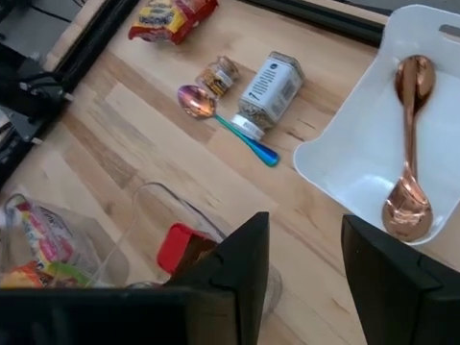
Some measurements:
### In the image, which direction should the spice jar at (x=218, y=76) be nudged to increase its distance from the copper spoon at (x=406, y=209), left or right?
left

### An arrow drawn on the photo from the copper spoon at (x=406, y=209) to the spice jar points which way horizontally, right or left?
left

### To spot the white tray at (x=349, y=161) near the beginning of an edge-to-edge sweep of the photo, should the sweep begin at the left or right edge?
right

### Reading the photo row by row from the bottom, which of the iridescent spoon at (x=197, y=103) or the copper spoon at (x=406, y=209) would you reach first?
the copper spoon

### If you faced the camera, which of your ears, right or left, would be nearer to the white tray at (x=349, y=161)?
left

